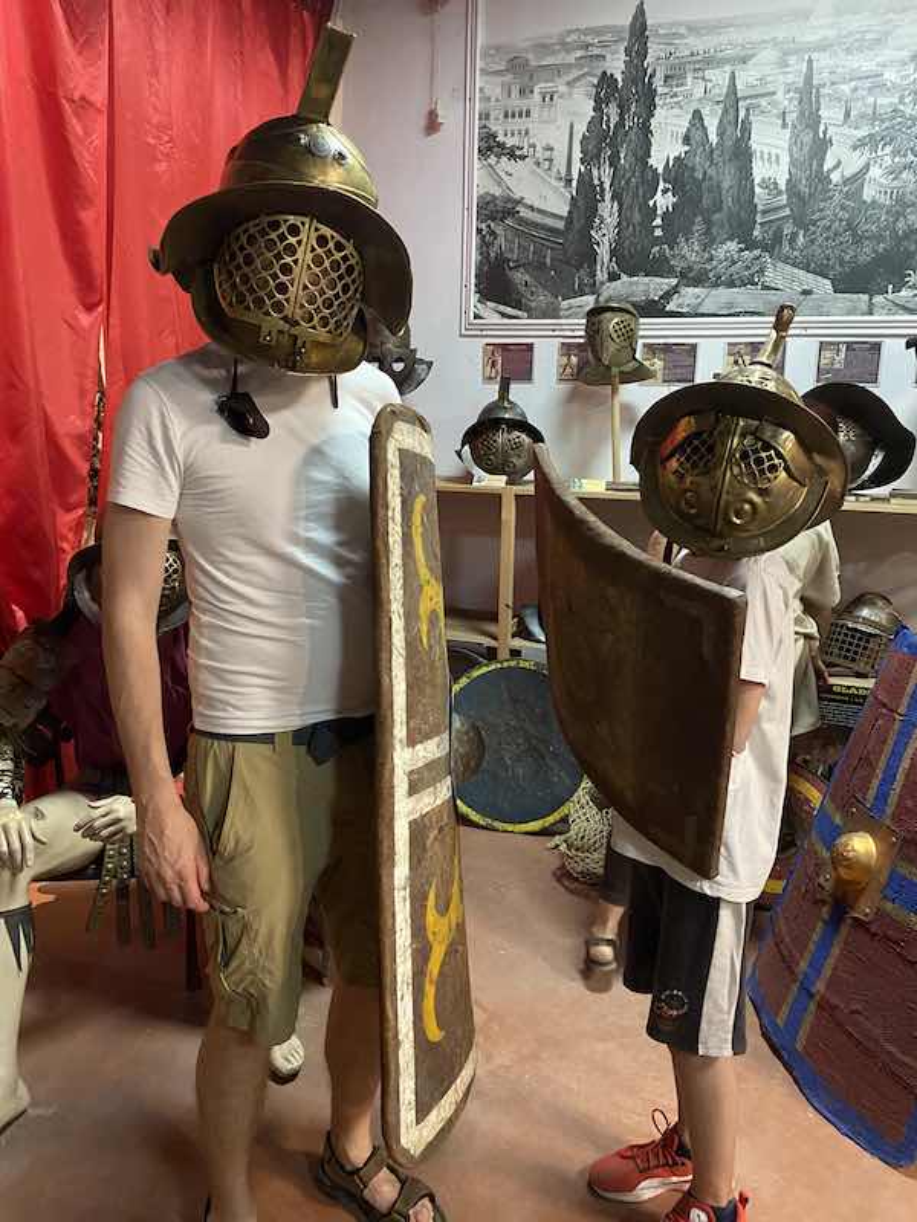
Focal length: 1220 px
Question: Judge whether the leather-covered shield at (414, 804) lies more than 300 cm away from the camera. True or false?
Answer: False.

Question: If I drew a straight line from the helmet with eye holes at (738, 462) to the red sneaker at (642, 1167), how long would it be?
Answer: That's roughly 136 cm.

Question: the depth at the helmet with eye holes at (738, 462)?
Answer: 184 cm, roughly.

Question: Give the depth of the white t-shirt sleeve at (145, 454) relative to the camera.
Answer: Roughly 179 cm.

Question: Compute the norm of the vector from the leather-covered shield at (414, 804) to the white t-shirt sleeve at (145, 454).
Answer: About 67 cm apart.

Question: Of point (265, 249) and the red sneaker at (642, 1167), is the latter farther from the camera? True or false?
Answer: True.

